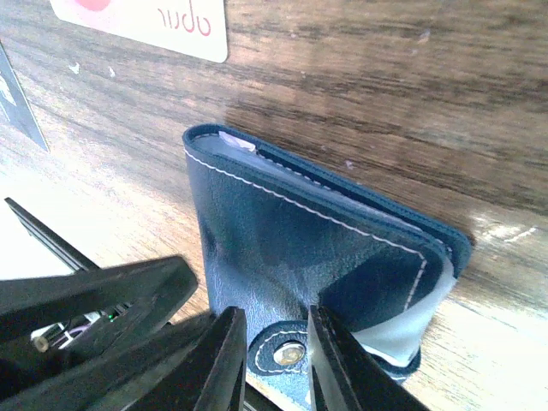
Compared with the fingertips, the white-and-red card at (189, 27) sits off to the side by 2.4 centimetres to the left.
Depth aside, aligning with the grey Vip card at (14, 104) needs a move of 16.9 centimetres to the left and 4.0 centimetres up.
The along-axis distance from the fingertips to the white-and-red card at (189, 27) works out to 2.7 centimetres.
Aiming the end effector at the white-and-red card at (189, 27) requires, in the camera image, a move up.
